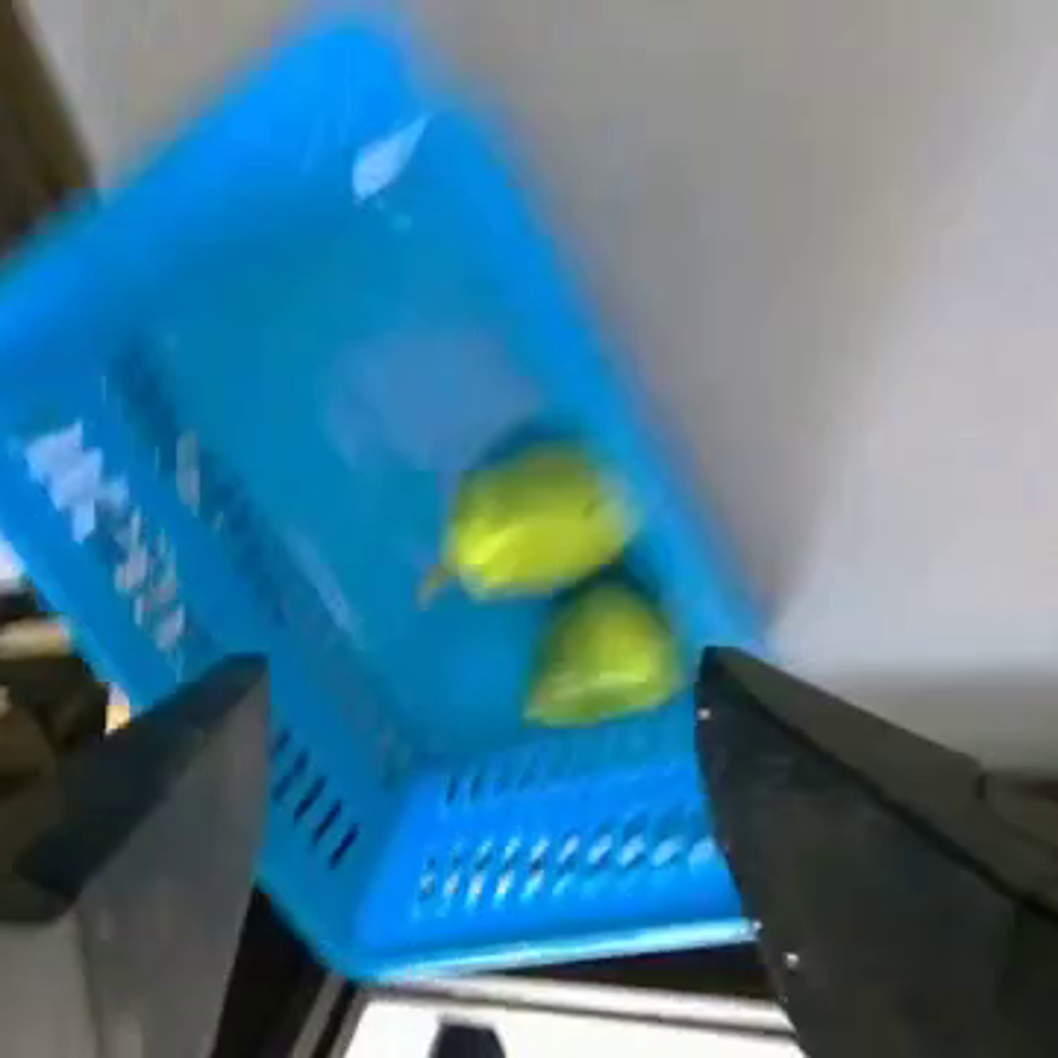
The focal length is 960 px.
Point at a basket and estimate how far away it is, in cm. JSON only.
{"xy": [324, 442], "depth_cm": 21.8}
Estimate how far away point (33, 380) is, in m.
0.198
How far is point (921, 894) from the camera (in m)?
0.069
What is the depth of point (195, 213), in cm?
16.9
